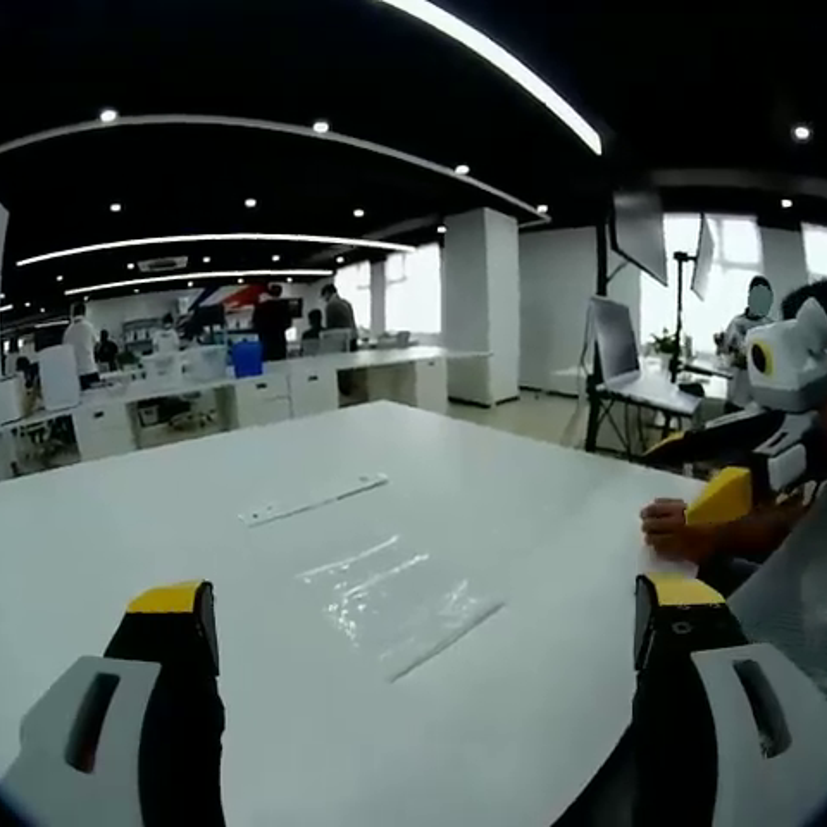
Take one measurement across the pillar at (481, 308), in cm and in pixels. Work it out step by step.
True size ≈ 108.0 cm
Opposite edges: (441, 308), (519, 308)
Size in pixels = 519 - 441 = 78 px
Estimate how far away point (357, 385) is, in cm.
410.5
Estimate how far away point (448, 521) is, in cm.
57.8
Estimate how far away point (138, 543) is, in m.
0.453
